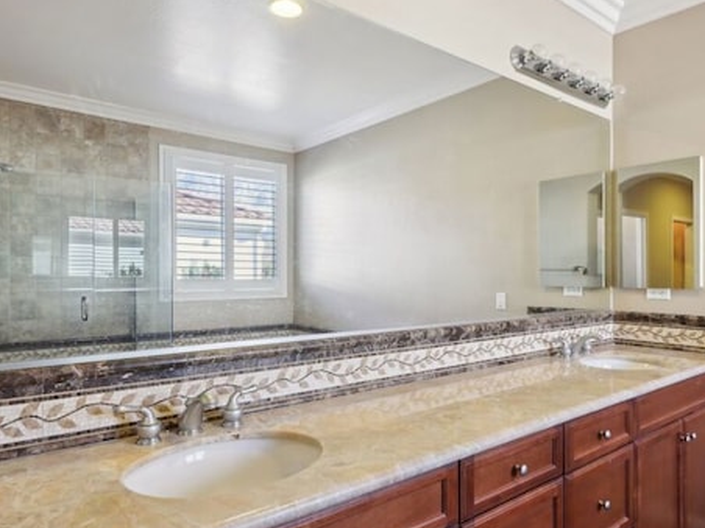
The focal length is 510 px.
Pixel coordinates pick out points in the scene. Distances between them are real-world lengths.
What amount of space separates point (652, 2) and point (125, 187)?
2.72m

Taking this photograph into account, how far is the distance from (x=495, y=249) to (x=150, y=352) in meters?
1.63

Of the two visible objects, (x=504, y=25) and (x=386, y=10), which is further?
(x=504, y=25)

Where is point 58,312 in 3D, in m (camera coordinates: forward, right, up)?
(1.32, -0.72, -0.12)

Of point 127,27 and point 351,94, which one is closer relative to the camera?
point 127,27

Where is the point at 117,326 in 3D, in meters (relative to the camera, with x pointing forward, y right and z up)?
(1.40, -0.62, -0.17)

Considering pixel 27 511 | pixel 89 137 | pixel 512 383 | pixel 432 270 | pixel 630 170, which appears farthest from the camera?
pixel 630 170

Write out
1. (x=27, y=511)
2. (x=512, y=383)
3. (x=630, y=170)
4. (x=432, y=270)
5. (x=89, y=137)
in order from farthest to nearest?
(x=630, y=170) → (x=432, y=270) → (x=512, y=383) → (x=89, y=137) → (x=27, y=511)

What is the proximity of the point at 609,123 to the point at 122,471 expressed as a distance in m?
2.85

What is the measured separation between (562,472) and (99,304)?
4.57 feet

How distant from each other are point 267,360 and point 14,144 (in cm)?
83

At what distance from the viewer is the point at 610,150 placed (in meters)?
2.82

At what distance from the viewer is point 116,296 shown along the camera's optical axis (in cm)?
141

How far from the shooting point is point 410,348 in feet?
6.25

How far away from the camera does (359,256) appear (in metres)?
1.96

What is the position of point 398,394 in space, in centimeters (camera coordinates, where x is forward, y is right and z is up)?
(170, 16, -44)

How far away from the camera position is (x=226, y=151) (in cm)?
162

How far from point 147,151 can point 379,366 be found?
1.01m

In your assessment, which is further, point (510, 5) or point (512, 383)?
point (510, 5)

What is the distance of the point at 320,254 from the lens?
6.03 ft

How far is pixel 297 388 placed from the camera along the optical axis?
5.24 ft

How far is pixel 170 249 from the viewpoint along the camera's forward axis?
4.92 ft

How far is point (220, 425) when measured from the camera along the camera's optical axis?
1361 mm
